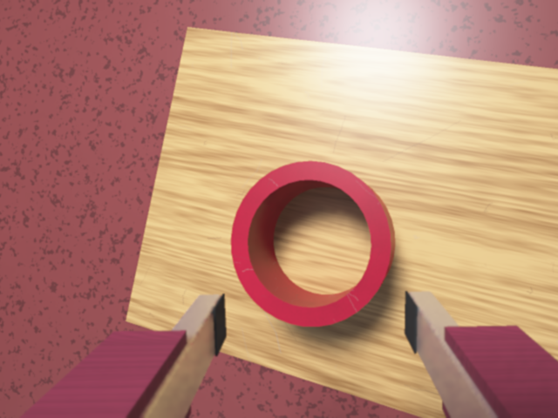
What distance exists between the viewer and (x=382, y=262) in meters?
0.232

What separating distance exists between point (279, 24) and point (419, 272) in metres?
0.206

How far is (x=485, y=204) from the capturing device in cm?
25.9

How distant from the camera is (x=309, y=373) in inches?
11.51

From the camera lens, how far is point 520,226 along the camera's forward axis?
0.826 feet

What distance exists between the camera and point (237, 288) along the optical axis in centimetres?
31.3

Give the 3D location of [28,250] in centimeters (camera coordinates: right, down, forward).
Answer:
(-21.4, 3.6, 37.7)

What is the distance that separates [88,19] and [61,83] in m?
0.059

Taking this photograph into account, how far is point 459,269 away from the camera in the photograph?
0.263 meters

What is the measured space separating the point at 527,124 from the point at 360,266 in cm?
14.2

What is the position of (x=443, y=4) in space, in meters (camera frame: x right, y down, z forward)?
(0.112, -0.138, 0.273)

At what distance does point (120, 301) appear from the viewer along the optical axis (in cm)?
34.5

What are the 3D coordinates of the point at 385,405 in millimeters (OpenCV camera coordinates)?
(72, 132, 274)

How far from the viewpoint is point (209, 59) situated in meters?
0.328

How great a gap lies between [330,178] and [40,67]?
11.56 inches

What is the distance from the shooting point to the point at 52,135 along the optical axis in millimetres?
374

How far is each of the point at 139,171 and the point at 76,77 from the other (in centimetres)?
10.4

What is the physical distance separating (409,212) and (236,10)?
0.202 m
